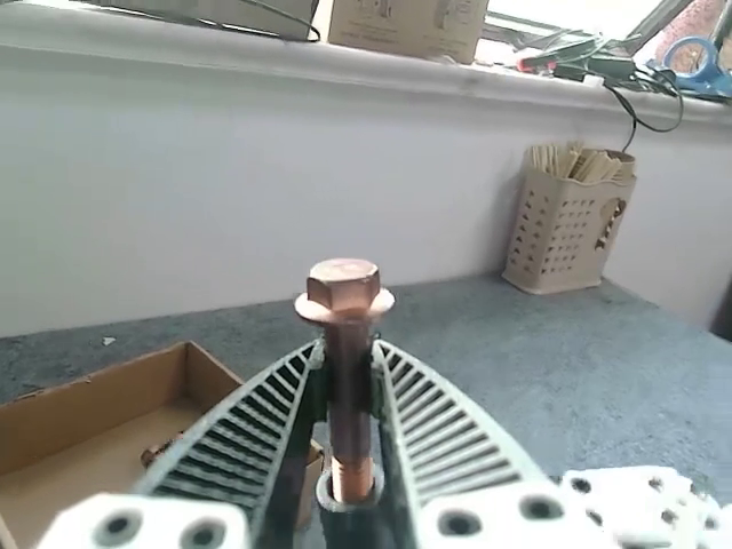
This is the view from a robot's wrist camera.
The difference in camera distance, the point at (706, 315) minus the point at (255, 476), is 1.100m.
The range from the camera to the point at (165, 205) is 0.470m.
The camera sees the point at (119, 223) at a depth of 0.457m.
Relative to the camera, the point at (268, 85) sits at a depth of 0.466m.
